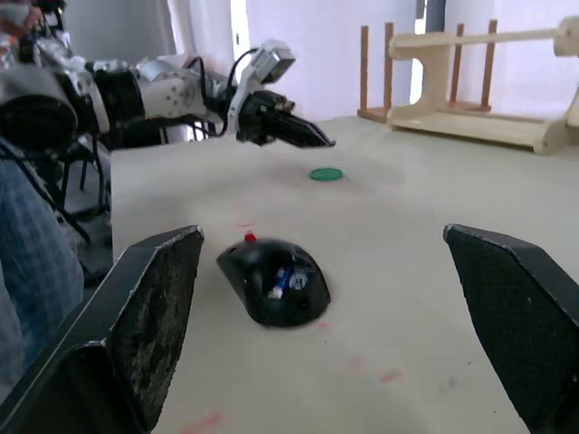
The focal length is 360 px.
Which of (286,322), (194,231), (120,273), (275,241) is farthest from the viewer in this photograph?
(275,241)

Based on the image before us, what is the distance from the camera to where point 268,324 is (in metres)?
0.23

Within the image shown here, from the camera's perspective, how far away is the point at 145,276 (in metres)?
0.07

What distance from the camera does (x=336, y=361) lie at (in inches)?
8.14

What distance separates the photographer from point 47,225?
2.627ft

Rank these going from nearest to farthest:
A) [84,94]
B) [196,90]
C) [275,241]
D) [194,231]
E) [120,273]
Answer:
[120,273]
[194,231]
[275,241]
[84,94]
[196,90]

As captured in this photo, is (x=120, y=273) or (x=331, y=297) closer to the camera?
(x=120, y=273)

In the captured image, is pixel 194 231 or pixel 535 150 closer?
pixel 194 231

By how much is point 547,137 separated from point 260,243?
520 mm

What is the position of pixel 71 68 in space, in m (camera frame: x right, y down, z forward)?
(-0.229, -0.152, 0.372)

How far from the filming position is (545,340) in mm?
64

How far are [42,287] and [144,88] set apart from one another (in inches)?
25.98

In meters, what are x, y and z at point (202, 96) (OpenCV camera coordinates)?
(-0.106, -0.143, 0.439)

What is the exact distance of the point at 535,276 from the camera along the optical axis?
0.07 m

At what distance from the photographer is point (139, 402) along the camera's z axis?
6.3cm

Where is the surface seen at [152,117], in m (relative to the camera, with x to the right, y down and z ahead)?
(-0.163, -0.114, 0.427)

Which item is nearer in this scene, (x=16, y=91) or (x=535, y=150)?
(x=16, y=91)

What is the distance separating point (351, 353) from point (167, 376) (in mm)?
159

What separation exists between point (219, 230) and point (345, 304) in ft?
0.55

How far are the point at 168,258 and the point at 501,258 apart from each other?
0.239 ft

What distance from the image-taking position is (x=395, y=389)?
0.19 metres

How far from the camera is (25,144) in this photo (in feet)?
1.06

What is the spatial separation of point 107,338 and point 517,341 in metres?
0.08
